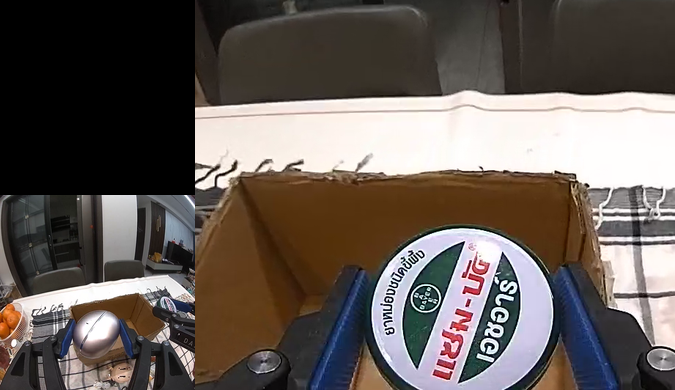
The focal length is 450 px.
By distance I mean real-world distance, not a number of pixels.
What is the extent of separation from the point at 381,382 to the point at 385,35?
462 millimetres

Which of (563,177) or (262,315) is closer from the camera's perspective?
(563,177)

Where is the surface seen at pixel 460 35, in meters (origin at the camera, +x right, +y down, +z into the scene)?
(0.130, -0.856, 2.327)

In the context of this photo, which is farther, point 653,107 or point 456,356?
point 653,107

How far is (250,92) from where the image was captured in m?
0.68

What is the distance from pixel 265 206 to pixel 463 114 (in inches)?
13.09

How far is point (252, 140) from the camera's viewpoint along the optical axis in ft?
1.97

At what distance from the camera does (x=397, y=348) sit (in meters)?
0.10

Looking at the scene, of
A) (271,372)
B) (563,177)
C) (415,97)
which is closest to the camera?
(271,372)

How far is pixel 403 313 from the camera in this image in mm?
106

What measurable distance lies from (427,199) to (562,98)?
1.205 ft

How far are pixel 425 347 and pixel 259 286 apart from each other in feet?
0.84

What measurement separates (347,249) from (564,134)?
31.5 centimetres

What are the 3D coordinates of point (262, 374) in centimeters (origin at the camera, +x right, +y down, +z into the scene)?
(-3.2, 3.4, 7.6)

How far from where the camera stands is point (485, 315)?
0.342 feet

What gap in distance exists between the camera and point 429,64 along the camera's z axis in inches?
23.86

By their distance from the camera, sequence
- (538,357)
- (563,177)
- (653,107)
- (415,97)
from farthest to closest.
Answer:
(415,97), (653,107), (563,177), (538,357)

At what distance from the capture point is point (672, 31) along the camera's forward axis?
0.57 m

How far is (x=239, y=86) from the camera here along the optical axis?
2.231ft

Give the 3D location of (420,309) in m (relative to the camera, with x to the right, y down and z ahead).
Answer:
(-0.004, 0.027, 0.107)

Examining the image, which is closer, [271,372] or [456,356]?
[271,372]

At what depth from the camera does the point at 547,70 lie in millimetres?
622

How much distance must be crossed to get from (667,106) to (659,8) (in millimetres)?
159
